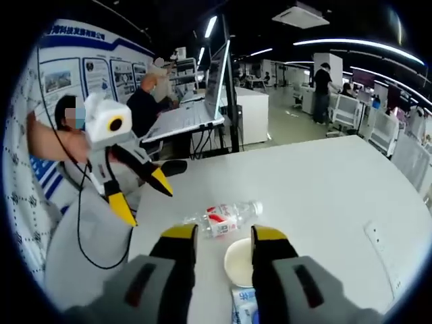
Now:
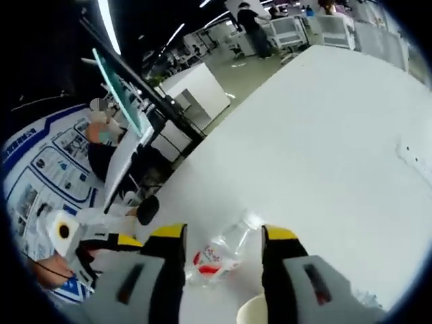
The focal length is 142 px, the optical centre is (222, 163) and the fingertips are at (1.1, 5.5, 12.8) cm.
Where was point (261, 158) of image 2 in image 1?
[275, 183]
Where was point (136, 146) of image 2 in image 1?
[207, 122]
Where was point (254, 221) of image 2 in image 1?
[259, 207]
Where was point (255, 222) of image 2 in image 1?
[259, 209]
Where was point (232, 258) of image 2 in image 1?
[236, 219]
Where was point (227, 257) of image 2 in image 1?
[234, 216]
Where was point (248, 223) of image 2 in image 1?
[255, 207]
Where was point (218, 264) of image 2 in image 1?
[225, 218]
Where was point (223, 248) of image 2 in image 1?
[235, 210]
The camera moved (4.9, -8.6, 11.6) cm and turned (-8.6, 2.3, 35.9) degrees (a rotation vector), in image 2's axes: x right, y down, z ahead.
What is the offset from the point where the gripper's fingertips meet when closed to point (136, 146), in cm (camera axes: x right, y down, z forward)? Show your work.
Match in image 1: (207, 122)
Lens distortion: too large to triangulate
Depth ≈ 26.8 cm
Right of the camera ≈ -18.7 cm
Down from the camera ≈ -3.9 cm
From the fingertips = (right, down, depth) - fingertips = (-18.7, -3.9, 26.8) - (1.1, 5.5, 12.8) = (-19.8, -9.4, 14.0) cm
Is that point where the fingertips would close? no
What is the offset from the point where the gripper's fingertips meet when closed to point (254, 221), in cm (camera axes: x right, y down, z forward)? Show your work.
Match in image 1: (259, 207)
Lens distortion: small
With the camera's turn undone = (259, 207) rotated by (8.6, -2.3, -35.9) degrees = (264, 158)
Parallax in y = 158 - 221 = -63 px
Pixels from centre = 158 - 163 = -5 px
Depth = (focal length · move down - pixels from centre · move ahead) / parallax = (142 · (-8.6) - (-5) · 11.6) / (-63) = (-1221.2 - (-58)) / (-63) = -1163.2 / (-63) = 18.5 cm
Right of the camera ≈ 4.5 cm
Down from the camera ≈ 8.0 cm
From the fingertips = (right, down, depth) - fingertips = (4.5, 8.0, 18.5) - (1.1, 5.5, 12.8) = (3.4, 2.5, 5.7) cm
Is that point where the fingertips would close? no
